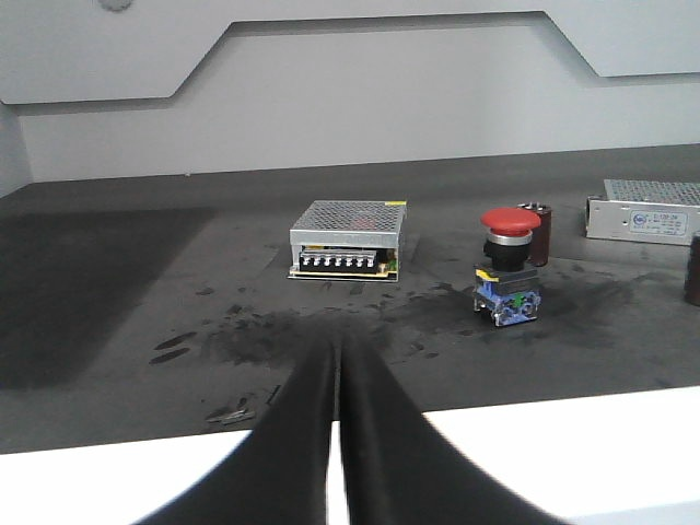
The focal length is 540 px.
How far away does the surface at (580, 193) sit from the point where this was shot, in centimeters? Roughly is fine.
Approx. 72 cm.
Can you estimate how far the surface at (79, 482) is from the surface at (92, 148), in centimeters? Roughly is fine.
Approx. 80 cm.
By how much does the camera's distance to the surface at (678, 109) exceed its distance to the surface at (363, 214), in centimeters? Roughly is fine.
Approx. 50 cm.
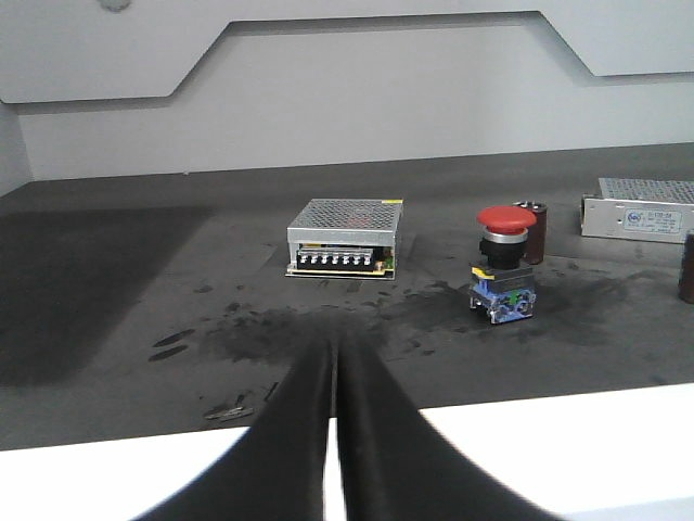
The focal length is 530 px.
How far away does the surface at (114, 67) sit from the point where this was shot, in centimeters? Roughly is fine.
Approx. 86 cm.
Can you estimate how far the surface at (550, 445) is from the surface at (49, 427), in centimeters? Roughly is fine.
Approx. 26 cm.
